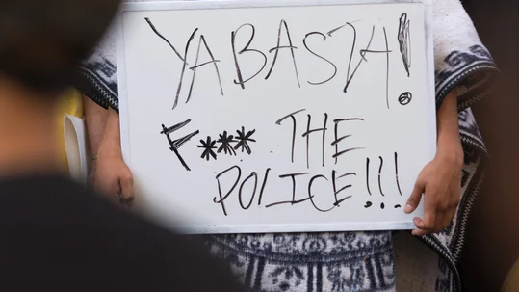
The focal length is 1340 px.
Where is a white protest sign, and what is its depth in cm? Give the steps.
Location: (276, 113)
Edge pixels: (120, 116), (432, 107)
Apparent size = √((432 - 120)² + (116 - 107)²) = 312 px
Real size ≈ 59.0 cm
Depth = focal length · real size / apparent size = 1340 · 59.0 / 312 = 253.4 cm
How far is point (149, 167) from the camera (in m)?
2.549
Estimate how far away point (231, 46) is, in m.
2.535
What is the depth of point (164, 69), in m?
2.547
